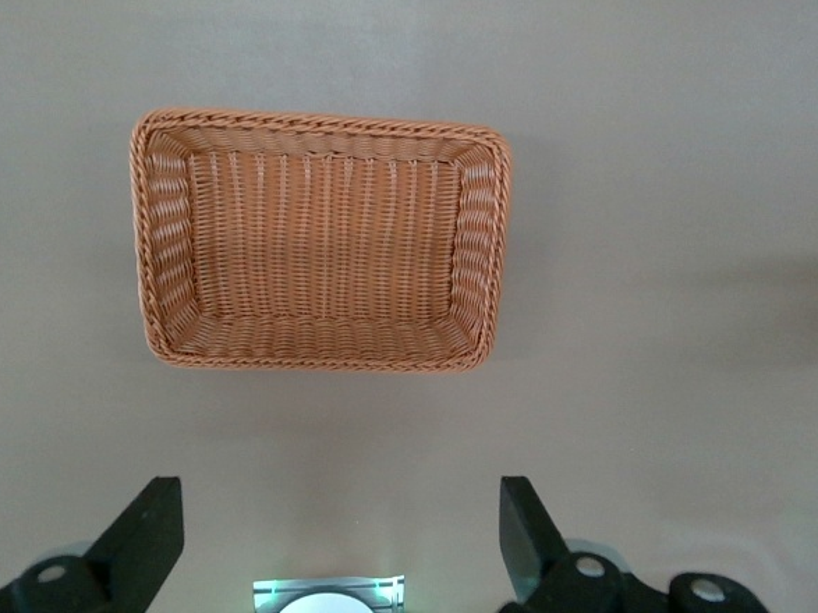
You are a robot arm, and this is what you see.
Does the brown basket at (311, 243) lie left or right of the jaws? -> left
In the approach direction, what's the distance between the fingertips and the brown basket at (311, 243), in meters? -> 0.406m
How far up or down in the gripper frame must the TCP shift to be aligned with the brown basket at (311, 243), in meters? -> up: 0.070m
